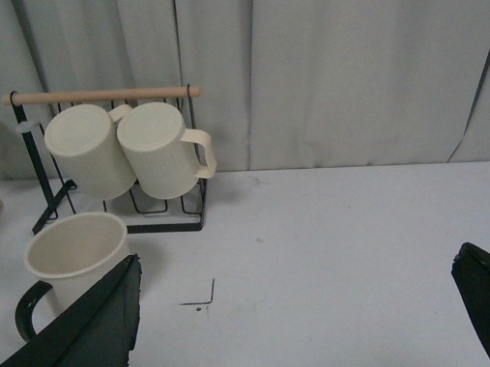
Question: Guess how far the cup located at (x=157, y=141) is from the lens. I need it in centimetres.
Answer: 41.8cm

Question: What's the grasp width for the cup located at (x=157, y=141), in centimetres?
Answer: 9.1cm

